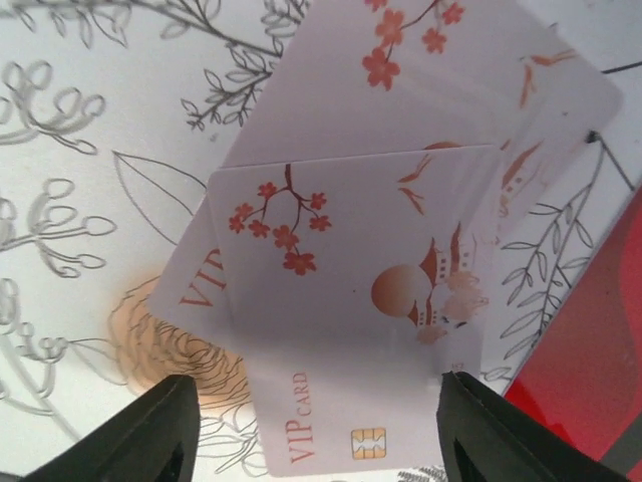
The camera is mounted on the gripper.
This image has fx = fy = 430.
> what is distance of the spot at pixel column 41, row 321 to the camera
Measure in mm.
92mm
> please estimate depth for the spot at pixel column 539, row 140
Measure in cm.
7.8cm
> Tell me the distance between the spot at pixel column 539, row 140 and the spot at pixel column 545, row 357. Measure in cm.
5.2cm
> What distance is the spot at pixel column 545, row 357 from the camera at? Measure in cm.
10.0cm
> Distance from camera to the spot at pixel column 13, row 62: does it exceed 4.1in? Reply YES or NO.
NO
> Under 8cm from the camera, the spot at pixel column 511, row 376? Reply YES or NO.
NO
